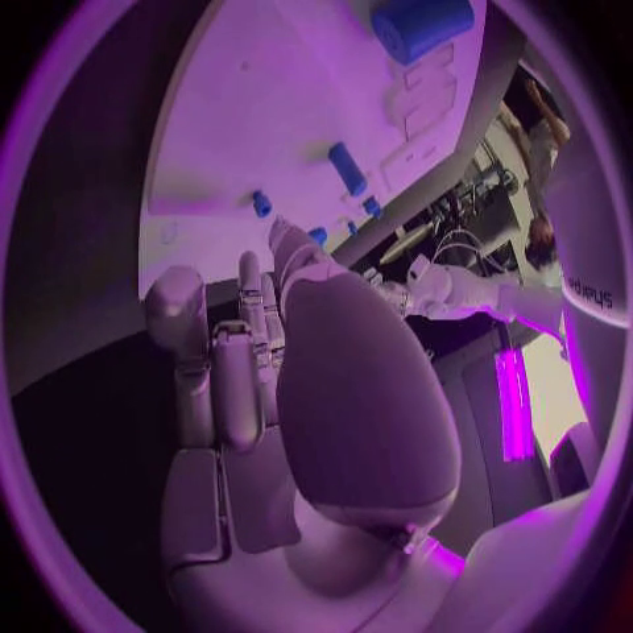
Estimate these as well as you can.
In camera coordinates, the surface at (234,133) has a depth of 8.0 cm.
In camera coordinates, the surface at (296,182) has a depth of 15.2 cm.
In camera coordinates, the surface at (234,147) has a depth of 8.8 cm.
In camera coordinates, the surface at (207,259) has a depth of 17.2 cm.
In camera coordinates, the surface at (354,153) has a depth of 15.2 cm.
